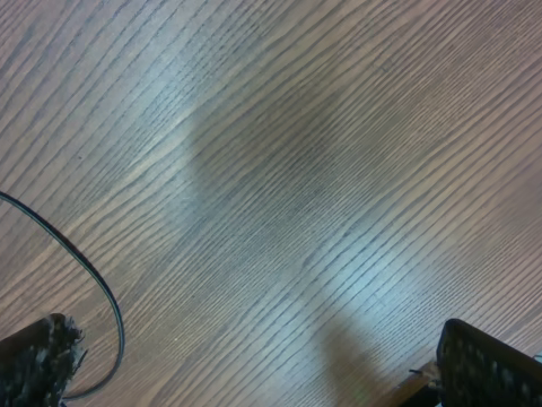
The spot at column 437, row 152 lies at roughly 0.321 m from the camera.
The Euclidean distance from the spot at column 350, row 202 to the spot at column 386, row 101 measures 0.090 m.
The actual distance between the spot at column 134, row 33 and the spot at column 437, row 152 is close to 0.265 m.
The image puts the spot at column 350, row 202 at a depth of 0.325 m.
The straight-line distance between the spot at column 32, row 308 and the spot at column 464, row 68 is 0.426 m.
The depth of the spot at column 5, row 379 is 0.066 m.
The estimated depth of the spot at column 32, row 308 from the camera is 0.321 m.
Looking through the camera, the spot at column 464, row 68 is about 0.304 m away.
